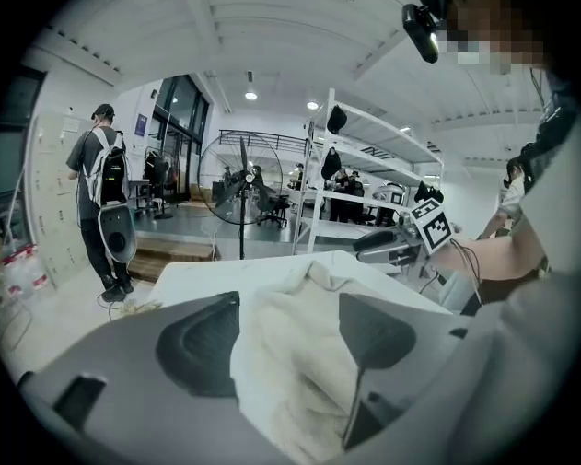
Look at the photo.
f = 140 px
Range to the spot at <296, 128>?
5.93 m.
For the spot at <187, 243> and the spot at <370, 241>, whose distance to the camera is larger?
Probably the spot at <187, 243>.
The spot at <315, 221> and the spot at <167, 292>: which is further from the camera?
Farther: the spot at <315, 221>
Could you estimate how far the spot at <249, 354> is from the camera?
Depth: 0.17 m.
What distance separates the spot at <236, 110> from the camera?
It's roughly 5.25 m from the lens.
what is distance between the spot at <167, 292> and the spot at <236, 110>
The distance is about 8.34 m.
